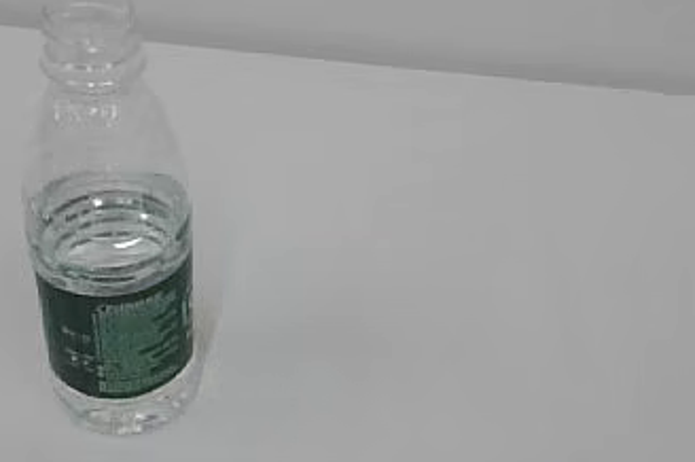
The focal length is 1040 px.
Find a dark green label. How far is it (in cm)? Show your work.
Position in the image: (117, 348)
Endpoints: (48, 343), (188, 323)
Size in pixels = √((188 - 48)² + (343 - 323)²) = 141 px
Physical size ≈ 5.3 cm
Distance = focal length · physical size / size in pixels = 1040 · 5.3 / 141 = 39.1 cm
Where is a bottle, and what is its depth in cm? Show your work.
Position in the image: (109, 204)
Endpoints: (27, 220), (190, 211)
Size in pixels = √((190 - 27)² + (220 - 211)²) = 163 px
Physical size ≈ 5.7 cm
Distance = focal length · physical size / size in pixels = 1040 · 5.7 / 163 = 36.4 cm
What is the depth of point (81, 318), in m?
0.37
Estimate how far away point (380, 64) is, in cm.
66.4
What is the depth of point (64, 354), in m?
0.39
